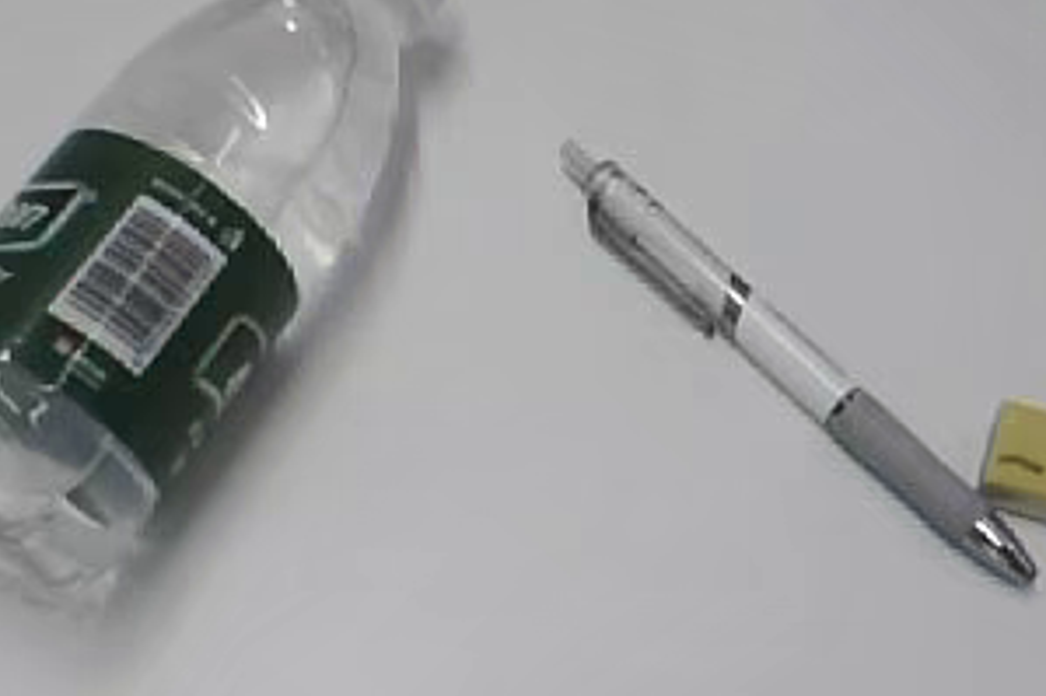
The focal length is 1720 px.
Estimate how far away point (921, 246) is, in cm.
40.6
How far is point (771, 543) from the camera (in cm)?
36.9
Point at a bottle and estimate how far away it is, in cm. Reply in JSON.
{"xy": [57, 386], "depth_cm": 31.5}
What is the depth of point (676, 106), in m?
0.425
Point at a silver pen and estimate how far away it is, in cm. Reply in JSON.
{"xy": [631, 222], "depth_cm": 39.8}
